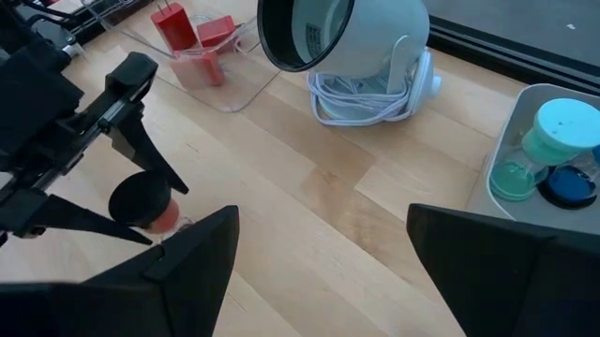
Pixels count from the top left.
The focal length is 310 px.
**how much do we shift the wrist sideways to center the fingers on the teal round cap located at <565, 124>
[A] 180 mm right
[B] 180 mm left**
A

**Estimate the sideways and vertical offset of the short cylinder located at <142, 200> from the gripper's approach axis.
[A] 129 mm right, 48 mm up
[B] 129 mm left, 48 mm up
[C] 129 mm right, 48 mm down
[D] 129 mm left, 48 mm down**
D

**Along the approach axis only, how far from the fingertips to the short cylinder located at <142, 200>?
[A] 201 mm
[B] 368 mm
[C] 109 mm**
C

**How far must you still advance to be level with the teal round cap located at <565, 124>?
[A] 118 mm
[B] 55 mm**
A

